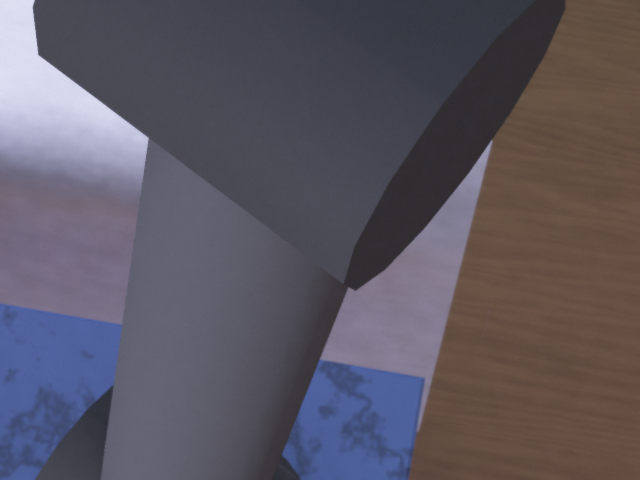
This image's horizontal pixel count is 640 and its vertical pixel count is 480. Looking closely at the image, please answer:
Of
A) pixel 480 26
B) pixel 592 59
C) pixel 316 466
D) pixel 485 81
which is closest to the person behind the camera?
pixel 480 26

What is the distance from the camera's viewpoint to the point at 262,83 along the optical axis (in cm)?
32.7

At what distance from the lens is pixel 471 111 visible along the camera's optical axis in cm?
35.0

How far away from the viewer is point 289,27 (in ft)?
1.063

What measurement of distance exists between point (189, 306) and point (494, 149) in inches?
43.58

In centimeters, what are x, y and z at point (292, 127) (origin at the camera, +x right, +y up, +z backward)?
(-0.6, 2.6, -32.7)

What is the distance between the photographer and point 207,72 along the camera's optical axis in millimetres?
333

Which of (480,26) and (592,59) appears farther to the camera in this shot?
(592,59)

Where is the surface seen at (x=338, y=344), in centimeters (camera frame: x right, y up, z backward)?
(1.5, -8.2, -111.2)

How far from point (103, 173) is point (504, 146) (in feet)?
2.538

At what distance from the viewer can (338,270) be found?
347 mm

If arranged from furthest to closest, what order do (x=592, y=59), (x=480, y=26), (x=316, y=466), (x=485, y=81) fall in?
(x=592, y=59), (x=316, y=466), (x=485, y=81), (x=480, y=26)

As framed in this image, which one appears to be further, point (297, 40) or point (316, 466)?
point (316, 466)

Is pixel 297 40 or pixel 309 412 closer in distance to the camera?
pixel 297 40

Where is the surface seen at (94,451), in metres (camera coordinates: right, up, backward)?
(-0.098, -0.092, -0.614)

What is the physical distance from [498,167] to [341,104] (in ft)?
3.919

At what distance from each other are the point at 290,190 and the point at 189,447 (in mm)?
197

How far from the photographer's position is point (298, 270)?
1.335 ft

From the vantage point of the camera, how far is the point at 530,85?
60.15 inches

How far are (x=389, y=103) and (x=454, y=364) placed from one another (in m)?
1.138

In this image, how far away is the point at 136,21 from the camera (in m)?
0.338

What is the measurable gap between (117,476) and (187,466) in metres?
0.057

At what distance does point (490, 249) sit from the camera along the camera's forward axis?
1.474 meters
